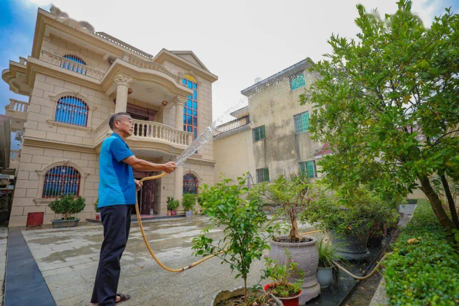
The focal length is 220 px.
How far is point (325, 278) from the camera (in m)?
2.586
